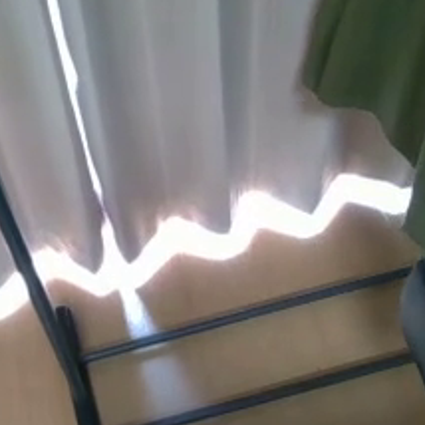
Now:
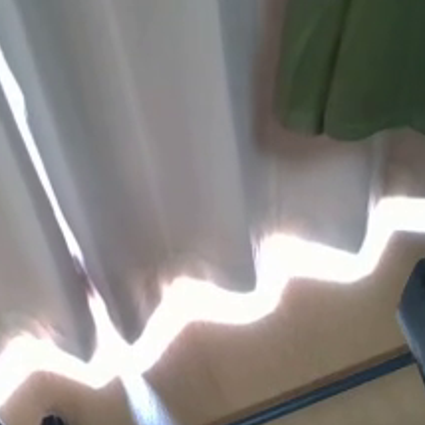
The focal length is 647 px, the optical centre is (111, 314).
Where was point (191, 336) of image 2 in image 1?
[176, 264]
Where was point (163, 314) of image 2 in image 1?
[157, 244]
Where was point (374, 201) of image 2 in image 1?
[331, 175]
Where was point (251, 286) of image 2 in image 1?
[226, 231]
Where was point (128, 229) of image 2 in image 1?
[138, 172]
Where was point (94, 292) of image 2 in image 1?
[107, 222]
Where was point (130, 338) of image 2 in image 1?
[129, 259]
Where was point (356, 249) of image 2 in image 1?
[311, 211]
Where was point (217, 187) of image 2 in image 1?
[208, 149]
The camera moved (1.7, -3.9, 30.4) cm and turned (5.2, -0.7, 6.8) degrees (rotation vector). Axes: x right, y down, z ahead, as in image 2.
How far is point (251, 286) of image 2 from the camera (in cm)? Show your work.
Same point in image 1: (226, 231)
Lens distortion: small
Without the rotation = (226, 231) rotated by (-5.2, 0.7, -6.8) degrees = (226, 277)
Disparity in x = 226 − 251 = -25 px
Pixels from centre = 226 − 111 = 115 px
Depth = (focal length × move right − pixels from centre × move ahead) ÷ disparity = (647 × 1.7 − 115 × 30.4) ÷ (-25) = (1099.9 − 3496) ÷ (-25) = -2396.1 ÷ (-25) = 95.8 cm
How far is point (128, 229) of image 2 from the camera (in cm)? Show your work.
Same point in image 1: (138, 172)
Lens distortion: small
Without the rotation = (138, 172) rotated by (-5.2, 0.7, -6.8) degrees = (132, 230)
Disparity in x = 132 − 128 = 4 px, too small to triangulate
Depth ≈ 82.6 cm
